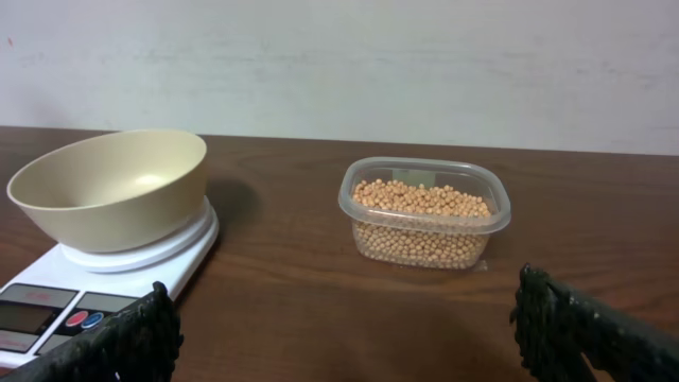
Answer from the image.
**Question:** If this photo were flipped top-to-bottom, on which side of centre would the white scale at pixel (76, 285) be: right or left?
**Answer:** left

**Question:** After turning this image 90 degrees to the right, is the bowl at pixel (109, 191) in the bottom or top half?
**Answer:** top

